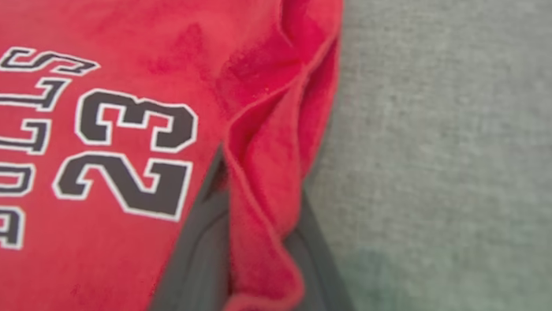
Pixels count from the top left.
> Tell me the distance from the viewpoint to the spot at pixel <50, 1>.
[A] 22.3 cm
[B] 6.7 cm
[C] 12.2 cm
[C]
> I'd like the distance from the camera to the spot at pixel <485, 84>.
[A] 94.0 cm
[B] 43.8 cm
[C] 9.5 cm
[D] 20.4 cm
[C]
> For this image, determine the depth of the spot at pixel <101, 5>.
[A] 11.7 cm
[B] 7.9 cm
[A]
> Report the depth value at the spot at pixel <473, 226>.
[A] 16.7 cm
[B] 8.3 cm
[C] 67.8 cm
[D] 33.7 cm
[B]
